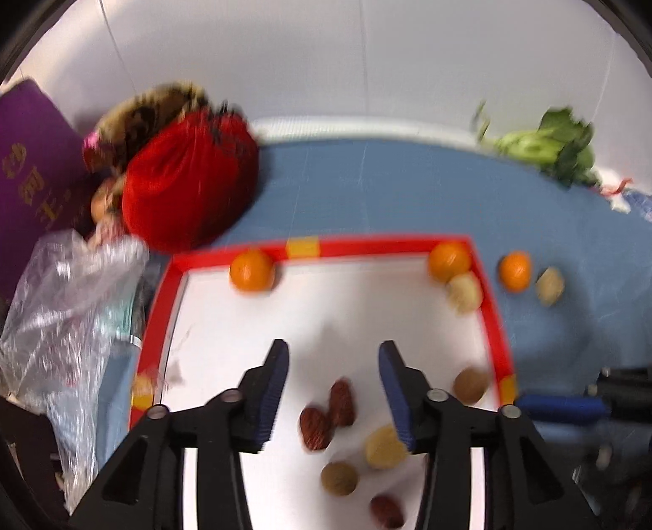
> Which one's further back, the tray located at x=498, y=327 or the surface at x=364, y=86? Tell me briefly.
the surface at x=364, y=86
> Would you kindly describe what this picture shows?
A dark two-fingered gripper reaches over a white tray with a red rim holding small orange fruits, wrinkled reddish-brown dates and round tan and brown items, with a red pouch, a clear plastic bag and a leafy green vegetable around it on a blue surface.
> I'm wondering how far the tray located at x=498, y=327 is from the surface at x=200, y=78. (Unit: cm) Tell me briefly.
~47.4 centimeters
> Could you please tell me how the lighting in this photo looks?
Bright and fairly even
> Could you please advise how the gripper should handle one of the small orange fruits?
Grip it gently around its sides so that it isn't squashed and doesn't roll away.
